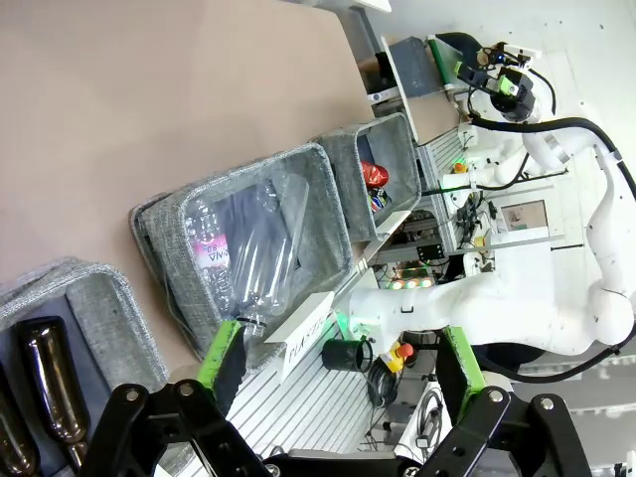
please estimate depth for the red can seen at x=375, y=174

~787 millimetres.

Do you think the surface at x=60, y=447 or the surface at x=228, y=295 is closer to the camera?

The surface at x=60, y=447.

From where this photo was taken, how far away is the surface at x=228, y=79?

~522 millimetres.

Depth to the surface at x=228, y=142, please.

~514 millimetres.

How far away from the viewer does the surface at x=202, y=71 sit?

~478 millimetres.

